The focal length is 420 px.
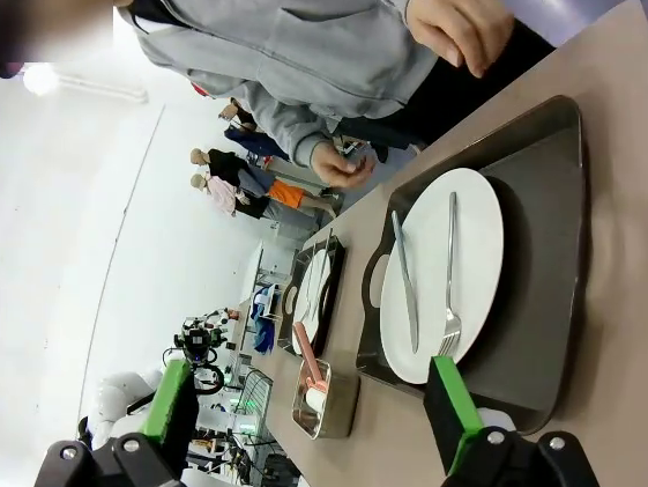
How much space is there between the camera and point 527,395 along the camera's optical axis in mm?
313

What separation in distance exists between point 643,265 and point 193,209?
5942mm

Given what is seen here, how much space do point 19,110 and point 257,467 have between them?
19.418 ft

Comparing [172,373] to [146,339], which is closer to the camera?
[172,373]

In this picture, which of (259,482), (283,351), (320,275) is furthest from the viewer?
(259,482)

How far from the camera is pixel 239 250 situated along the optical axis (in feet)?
19.550

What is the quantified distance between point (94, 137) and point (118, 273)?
201.6cm

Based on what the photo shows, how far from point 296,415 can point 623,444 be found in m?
0.622

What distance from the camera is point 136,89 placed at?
18.165 feet

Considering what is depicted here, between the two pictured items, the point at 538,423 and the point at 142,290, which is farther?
the point at 142,290

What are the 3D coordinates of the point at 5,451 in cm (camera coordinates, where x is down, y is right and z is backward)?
(286.5, -445.0, -409.5)

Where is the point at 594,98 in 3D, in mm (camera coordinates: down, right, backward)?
(-134, 248, -314)

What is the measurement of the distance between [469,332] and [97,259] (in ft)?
18.882

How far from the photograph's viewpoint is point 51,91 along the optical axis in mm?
5064

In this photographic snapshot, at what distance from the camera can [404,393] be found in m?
0.507

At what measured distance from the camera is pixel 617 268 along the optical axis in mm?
261

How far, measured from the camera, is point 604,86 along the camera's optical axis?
0.301m

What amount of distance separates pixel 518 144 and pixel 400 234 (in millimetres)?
240

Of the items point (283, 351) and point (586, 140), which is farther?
point (283, 351)

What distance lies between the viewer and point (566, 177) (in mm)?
337

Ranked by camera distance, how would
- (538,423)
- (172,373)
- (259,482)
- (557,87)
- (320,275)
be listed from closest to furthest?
1. (172,373)
2. (538,423)
3. (557,87)
4. (320,275)
5. (259,482)

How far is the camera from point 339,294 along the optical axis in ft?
2.860

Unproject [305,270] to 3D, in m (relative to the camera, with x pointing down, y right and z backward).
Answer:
(0.077, -0.054, -1.222)
